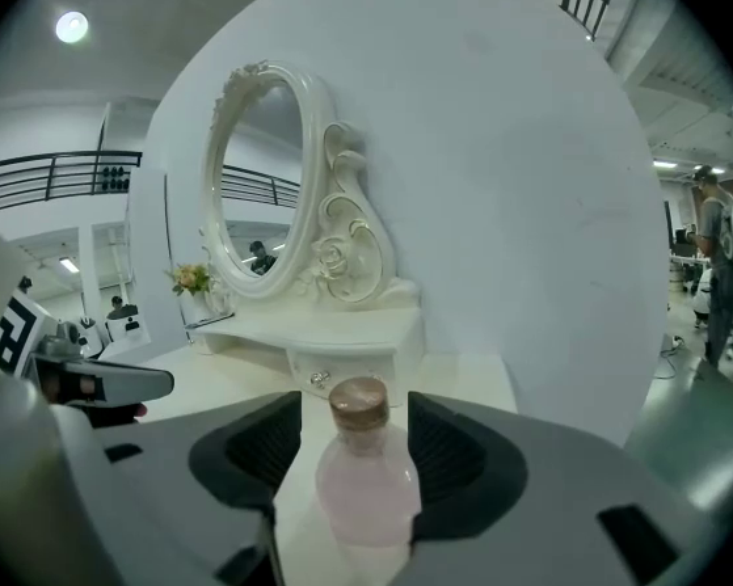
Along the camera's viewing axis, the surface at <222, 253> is 0.519 m out.
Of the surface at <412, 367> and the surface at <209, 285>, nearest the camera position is the surface at <412, 367>.
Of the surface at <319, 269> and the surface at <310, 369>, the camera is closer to the surface at <310, 369>.
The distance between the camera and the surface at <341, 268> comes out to 0.312 m.
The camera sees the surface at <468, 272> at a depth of 0.275 m.
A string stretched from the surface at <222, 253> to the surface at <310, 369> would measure 0.518 m.
